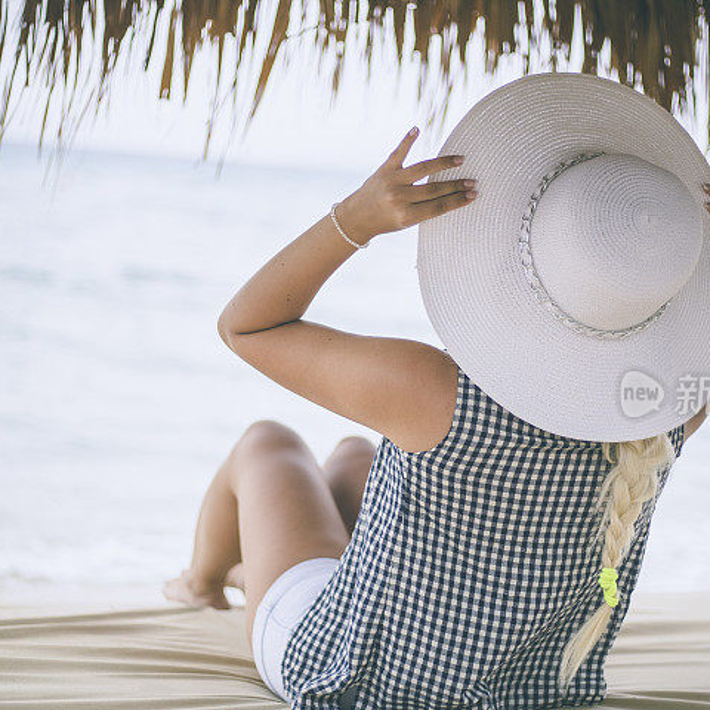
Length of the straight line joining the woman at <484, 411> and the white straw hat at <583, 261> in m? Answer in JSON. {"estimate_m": 0.22}
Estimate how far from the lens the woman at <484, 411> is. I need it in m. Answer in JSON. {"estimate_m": 1.62}
